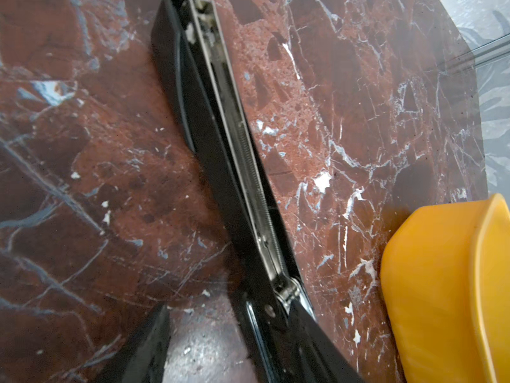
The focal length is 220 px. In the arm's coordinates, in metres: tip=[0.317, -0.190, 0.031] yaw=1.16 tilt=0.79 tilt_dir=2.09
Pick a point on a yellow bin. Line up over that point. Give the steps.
Yellow bin: at (453, 281)
Spot straight below the gripper: (204, 299)
Error right in the picture: about 0.165 m
Error up in the picture: about -0.002 m
Picture right, in the arm's axes = (cos(yaw), sin(yaw)) = (cos(1.16), sin(1.16)) = (0.399, 0.917)
Picture up, in the arm's axes = (-sin(yaw), cos(yaw)) = (-0.917, 0.399)
Move = error right * picture right + error up * picture up = 0.165 * (0.399, 0.917) + (-0.002) * (-0.917, 0.399) = (0.068, 0.151) m
Target = tip + move = (0.317, -0.190) + (0.068, 0.151) = (0.385, -0.039) m
Length of the move = sqrt(0.068^2 + 0.151^2) = 0.166 m
Lined up to begin with (within 0.02 m)? 0.166 >= 0.02, so no
